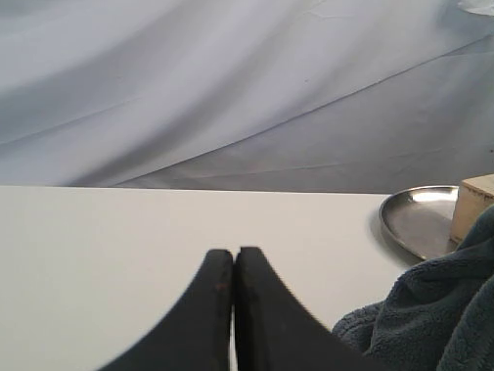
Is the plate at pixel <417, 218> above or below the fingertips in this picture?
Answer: above
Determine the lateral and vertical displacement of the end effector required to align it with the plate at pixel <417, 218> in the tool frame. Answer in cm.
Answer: 17.1 right and 12.5 down
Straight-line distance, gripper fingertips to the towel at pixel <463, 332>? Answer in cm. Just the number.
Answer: 10.1
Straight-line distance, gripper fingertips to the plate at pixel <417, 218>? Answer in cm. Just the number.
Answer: 37.1
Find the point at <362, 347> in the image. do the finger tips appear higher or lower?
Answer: higher
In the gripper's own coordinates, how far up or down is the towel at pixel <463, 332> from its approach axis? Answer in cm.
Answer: 4.2 down
